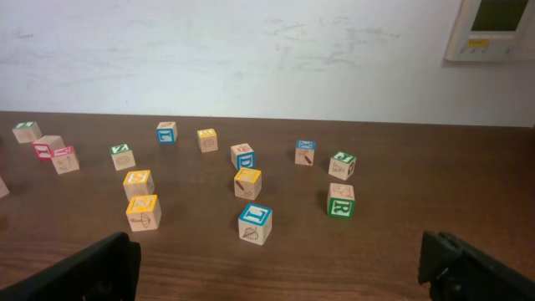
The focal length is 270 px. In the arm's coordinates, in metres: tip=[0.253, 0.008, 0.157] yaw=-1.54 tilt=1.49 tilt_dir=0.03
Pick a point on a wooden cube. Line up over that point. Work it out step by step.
Wooden cube: pixel (144, 211)
Where the gripper would land: below the picture
Error right in the picture ~ -0.143 m
Error up in the picture ~ 0.172 m
Picture right, in the arm's axes = (cos(yaw), sin(yaw)) = (cos(-1.54), sin(-1.54)) = (0.031, -1.000)
Picture up, in the arm's axes = (-sin(yaw), cos(yaw)) = (1.000, 0.031)
Move = error right * picture right + error up * picture up = -0.143 * (0.031, -1.000) + 0.172 * (1.000, 0.031) = (0.168, 0.148) m
Target = tip + move = (0.253, 0.008) + (0.168, 0.148) = (0.421, 0.156) m
Length of the move = sqrt(0.168**2 + 0.148**2) = 0.224 m
Lined up already (within 0.02 m)? 0.224 >= 0.02, so no
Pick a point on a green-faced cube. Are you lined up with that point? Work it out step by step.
Green-faced cube: pixel (340, 197)
Where the gripper would land: below the picture
Error right in the picture ~ 0.093 m
Error up in the picture ~ 0.201 m
Picture right, in the arm's axes = (cos(yaw), sin(yaw)) = (cos(-1.54), sin(-1.54)) = (0.031, -1.000)
Picture up, in the arm's axes = (-sin(yaw), cos(yaw)) = (1.000, 0.031)
Move = error right * picture right + error up * picture up = 0.093 * (0.031, -1.000) + 0.201 * (1.000, 0.031) = (0.204, -0.087) m
Target = tip + move = (0.253, 0.008) + (0.204, -0.087) = (0.457, -0.079) m
Length of the move = sqrt(0.204**2 + (-0.087)**2) = 0.222 m
Lined up (within 0.02 m)? 0.222 >= 0.02, so no
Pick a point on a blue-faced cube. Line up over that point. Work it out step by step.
Blue-faced cube: pixel (242, 153)
Where the gripper would land: below the picture
Error right in the picture ~ -0.037 m
Error up in the picture ~ 0.309 m
Picture right, in the arm's axes = (cos(yaw), sin(yaw)) = (cos(-1.54), sin(-1.54)) = (0.031, -1.000)
Picture up, in the arm's axes = (-sin(yaw), cos(yaw)) = (1.000, 0.031)
Move = error right * picture right + error up * picture up = -0.037 * (0.031, -1.000) + 0.309 * (1.000, 0.031) = (0.308, 0.047) m
Target = tip + move = (0.253, 0.008) + (0.308, 0.047) = (0.561, 0.055) m
Length of the move = sqrt(0.308**2 + 0.047**2) = 0.312 m
Lined up already (within 0.02 m)? 0.312 >= 0.02, so no
